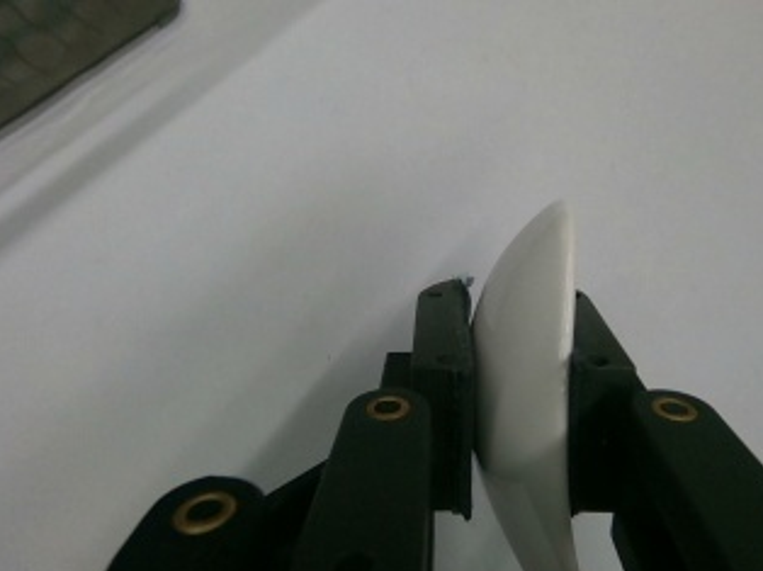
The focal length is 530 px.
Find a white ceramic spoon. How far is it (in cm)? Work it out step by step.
Position in the image: (526, 307)
Edges: (480, 393), (565, 392)
Apparent size = sqrt((565 - 480)**2 + (393 - 392)**2) = 85 px
Real size ~ 1.3 cm
Depth = focal length * real size / apparent size = 530 * 1.3 / 85 = 8.1 cm
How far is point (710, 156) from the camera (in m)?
0.173
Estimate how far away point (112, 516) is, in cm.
11.5
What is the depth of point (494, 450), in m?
0.080
